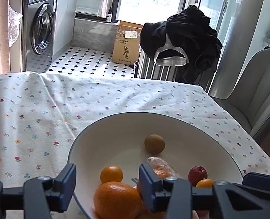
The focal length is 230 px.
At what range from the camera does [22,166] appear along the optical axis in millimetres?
242

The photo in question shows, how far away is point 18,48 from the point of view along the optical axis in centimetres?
142.5

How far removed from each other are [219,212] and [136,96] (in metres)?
0.377

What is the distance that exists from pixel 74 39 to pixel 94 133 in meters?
2.712

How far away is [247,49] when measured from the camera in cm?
115.2

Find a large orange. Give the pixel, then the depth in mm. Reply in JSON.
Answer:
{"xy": [116, 202], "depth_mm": 183}

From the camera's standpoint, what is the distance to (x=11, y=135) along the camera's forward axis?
0.272 metres

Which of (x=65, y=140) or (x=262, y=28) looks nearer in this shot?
(x=65, y=140)

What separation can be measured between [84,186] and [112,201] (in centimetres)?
4.2

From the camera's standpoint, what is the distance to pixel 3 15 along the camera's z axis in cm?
99.9

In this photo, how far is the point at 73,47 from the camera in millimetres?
2704

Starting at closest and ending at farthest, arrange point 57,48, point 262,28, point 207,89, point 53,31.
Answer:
1. point 262,28
2. point 207,89
3. point 53,31
4. point 57,48

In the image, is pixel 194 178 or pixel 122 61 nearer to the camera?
pixel 194 178

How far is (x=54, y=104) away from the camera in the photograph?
0.361m

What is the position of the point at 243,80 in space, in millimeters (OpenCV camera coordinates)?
(606, -164, 1173)

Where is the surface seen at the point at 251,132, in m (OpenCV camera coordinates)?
(0.515, 0.097, 0.912)

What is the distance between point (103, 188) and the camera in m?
0.191

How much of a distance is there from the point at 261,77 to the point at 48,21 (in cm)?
167.2
